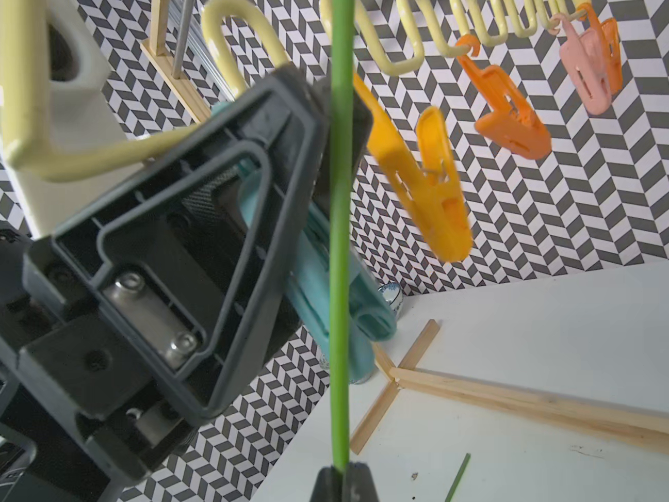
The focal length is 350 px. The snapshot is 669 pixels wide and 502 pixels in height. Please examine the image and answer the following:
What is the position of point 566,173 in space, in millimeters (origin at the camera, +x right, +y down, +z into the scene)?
(314, -96, 495)

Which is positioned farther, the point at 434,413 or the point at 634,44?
the point at 434,413

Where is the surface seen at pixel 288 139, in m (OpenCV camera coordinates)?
(-0.009, -0.021, 0.072)

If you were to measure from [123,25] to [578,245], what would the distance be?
2.883 ft

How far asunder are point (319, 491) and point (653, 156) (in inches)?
20.97

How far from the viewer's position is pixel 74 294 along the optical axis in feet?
0.306

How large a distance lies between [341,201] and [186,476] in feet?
2.378

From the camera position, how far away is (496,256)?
2.085 feet

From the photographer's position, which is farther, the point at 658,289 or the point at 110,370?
the point at 658,289

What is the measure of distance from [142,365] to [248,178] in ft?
0.202

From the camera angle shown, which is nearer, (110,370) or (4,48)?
(4,48)

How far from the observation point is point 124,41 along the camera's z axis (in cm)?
67.9

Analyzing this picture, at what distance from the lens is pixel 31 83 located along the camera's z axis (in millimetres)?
64

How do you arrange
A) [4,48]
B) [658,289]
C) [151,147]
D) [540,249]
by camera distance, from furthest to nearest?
[540,249] → [658,289] → [151,147] → [4,48]

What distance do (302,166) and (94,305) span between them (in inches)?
2.99

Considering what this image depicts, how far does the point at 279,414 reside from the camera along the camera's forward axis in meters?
0.734

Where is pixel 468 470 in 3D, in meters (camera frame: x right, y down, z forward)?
(0.155, 0.239, 0.393)

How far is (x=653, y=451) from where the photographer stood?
30.8 cm

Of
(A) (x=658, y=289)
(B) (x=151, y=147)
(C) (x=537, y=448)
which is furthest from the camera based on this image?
(A) (x=658, y=289)

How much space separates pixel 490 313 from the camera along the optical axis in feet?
1.931

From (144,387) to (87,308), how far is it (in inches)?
1.06

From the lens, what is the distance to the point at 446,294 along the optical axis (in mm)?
717

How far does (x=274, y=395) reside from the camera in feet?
2.409
